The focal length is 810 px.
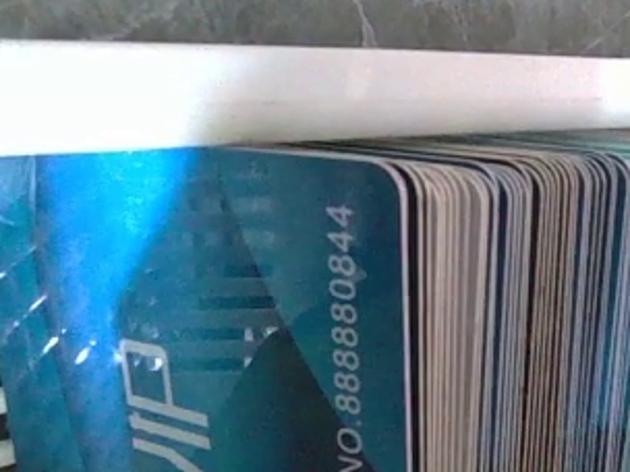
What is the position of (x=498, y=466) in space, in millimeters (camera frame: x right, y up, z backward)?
(20, -25, -85)

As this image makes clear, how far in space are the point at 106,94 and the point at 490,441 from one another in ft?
0.166

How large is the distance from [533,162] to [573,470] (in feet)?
0.124

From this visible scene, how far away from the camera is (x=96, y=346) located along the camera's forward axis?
0.308 feet

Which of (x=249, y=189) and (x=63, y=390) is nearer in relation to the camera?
(x=249, y=189)

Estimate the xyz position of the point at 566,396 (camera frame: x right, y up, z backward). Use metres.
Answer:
(0.028, -0.018, -0.088)

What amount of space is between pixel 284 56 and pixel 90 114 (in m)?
0.018

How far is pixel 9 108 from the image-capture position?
2.55 inches

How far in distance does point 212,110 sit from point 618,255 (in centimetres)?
4.7

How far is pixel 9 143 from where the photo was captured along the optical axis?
0.215ft

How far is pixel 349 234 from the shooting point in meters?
0.072

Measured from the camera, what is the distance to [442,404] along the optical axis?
0.078 meters

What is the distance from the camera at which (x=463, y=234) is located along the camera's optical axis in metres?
0.075

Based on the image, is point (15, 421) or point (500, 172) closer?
point (500, 172)

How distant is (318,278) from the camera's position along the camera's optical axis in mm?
75

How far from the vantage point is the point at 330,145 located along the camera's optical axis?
0.079m

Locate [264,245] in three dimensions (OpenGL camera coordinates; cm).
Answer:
(-0.4, -0.1, -7.7)

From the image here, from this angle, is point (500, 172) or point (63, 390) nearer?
point (500, 172)

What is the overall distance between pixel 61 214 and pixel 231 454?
0.032 m

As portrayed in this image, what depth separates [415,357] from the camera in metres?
0.074

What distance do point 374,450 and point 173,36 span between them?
6.2 cm
